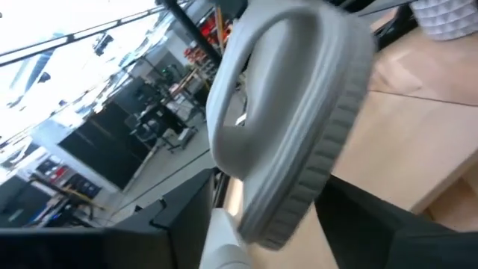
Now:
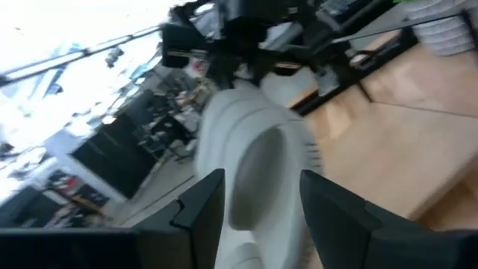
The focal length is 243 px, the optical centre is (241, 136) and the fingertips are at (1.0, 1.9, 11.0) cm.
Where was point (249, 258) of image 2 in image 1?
[229, 262]
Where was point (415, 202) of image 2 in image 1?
[415, 199]
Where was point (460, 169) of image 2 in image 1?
[460, 165]
